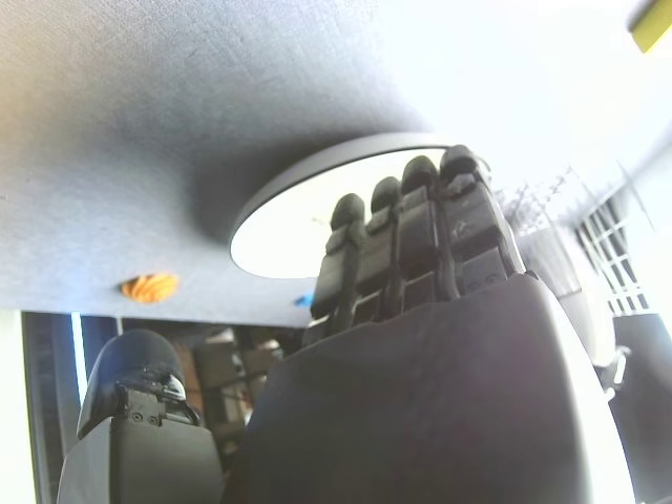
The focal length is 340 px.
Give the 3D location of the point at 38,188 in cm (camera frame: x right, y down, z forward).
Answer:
(-14.7, -3.6, 15.6)

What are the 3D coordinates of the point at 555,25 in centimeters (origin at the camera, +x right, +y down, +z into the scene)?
(10.2, -12.6, 17.7)

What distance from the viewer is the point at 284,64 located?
0.142m

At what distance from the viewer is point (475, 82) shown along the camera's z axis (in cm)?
19.6

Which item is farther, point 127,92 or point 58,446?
point 58,446

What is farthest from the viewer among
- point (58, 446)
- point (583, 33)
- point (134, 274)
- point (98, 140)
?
point (58, 446)

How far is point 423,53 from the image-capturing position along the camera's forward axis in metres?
0.163

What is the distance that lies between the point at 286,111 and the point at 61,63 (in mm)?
85

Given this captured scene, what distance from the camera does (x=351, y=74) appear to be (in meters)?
0.159

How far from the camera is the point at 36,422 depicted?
0.422 meters

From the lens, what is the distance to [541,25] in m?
0.173

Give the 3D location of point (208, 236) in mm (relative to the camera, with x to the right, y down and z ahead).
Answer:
(-114, -23, 260)

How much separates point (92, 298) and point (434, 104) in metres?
0.311

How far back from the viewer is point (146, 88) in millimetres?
129

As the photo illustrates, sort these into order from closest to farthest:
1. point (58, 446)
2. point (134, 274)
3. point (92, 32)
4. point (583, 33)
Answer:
point (92, 32)
point (583, 33)
point (134, 274)
point (58, 446)

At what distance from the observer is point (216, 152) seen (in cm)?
17.7

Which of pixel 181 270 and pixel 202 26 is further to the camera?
pixel 181 270

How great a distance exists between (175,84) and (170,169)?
2.18 inches

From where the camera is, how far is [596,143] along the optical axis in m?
0.336

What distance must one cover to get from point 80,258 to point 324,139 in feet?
0.597

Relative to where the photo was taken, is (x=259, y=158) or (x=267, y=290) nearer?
(x=259, y=158)

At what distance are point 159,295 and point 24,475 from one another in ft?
1.038
